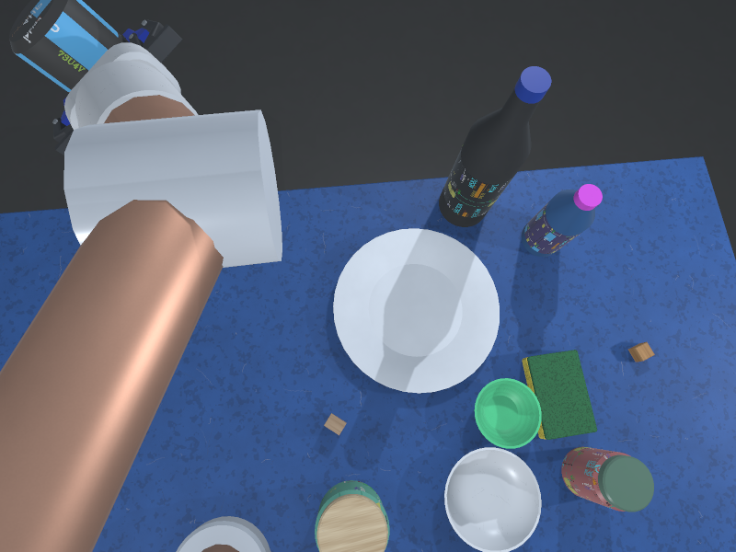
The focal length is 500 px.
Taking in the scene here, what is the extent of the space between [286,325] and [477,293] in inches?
11.01

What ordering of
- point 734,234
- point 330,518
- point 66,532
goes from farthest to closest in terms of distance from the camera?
point 734,234
point 330,518
point 66,532

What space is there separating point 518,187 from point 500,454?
15.76 inches

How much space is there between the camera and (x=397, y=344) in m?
0.702

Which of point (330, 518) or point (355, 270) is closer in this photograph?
point (330, 518)

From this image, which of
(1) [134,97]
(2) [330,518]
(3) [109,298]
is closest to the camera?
(3) [109,298]

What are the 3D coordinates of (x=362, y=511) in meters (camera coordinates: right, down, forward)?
(-0.006, 0.263, 0.551)

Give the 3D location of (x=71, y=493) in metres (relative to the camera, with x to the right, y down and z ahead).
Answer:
(-0.119, 0.088, 0.199)

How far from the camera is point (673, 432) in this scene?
27.27 inches

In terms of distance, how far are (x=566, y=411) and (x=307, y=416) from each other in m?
0.349

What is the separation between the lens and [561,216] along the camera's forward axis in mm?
639

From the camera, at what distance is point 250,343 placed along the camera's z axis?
696 millimetres

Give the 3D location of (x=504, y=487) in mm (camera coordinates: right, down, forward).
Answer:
(182, 281, 659)

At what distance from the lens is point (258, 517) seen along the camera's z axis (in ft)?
2.097

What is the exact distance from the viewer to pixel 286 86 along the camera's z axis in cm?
188.9

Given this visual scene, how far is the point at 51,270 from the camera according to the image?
2.326 feet

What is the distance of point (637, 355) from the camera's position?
70.5 centimetres

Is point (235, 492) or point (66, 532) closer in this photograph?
point (66, 532)

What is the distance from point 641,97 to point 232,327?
194.6cm

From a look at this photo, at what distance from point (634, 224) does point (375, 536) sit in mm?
593

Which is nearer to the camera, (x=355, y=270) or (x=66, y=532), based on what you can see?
(x=66, y=532)

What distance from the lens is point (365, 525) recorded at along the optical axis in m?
0.548

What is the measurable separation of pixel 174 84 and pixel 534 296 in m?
0.559
